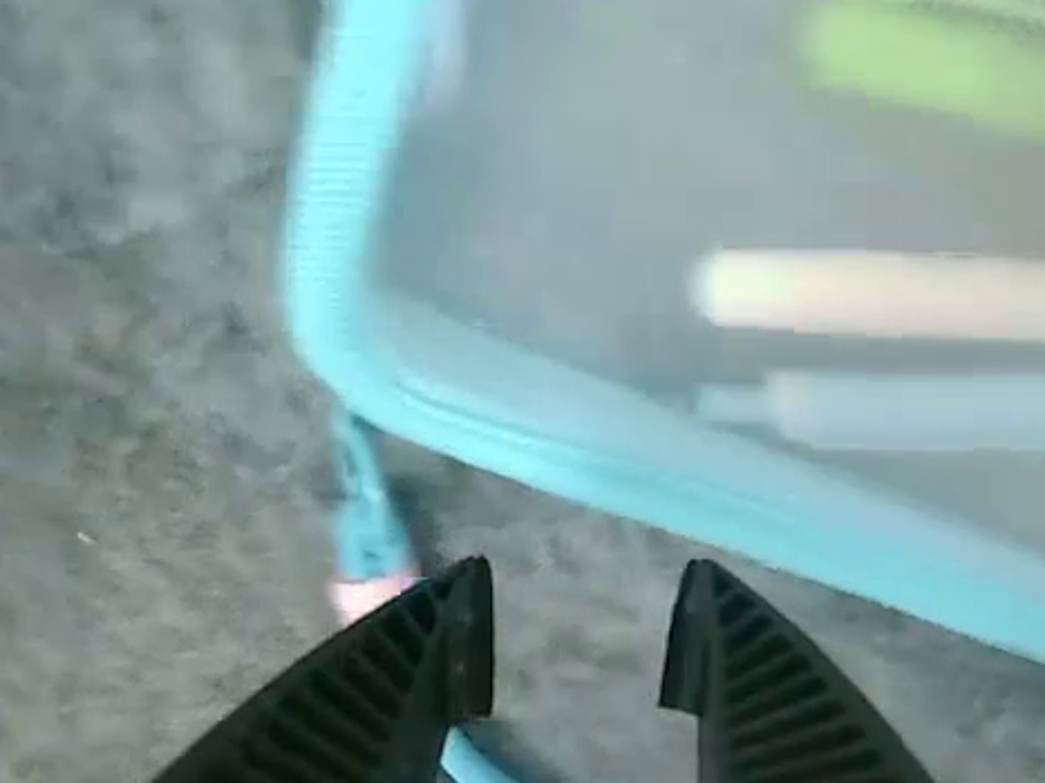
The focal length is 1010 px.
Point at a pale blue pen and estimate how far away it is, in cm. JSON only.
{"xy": [945, 408], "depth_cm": 16.4}
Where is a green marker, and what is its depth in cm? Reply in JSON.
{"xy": [958, 54], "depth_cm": 14.2}
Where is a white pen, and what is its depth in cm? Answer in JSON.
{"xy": [945, 294], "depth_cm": 15.6}
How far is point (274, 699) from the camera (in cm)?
9.9
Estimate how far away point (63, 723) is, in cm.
19.0
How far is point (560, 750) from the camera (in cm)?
19.3
